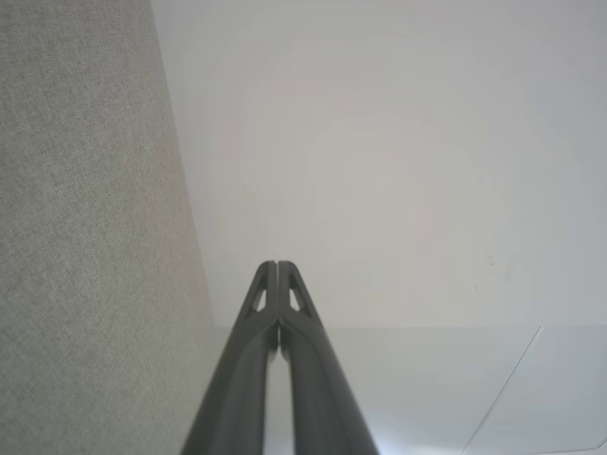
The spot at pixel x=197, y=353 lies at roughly 44.3 centimetres from the camera.
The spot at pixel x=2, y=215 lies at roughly 13.2 centimetres from the camera.
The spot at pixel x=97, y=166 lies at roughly 20.5 centimetres from the camera.
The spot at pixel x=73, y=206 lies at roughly 17.8 centimetres from the camera.
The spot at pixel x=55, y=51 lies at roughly 16.7 centimetres from the camera.
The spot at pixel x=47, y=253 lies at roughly 15.7 centimetres from the camera.
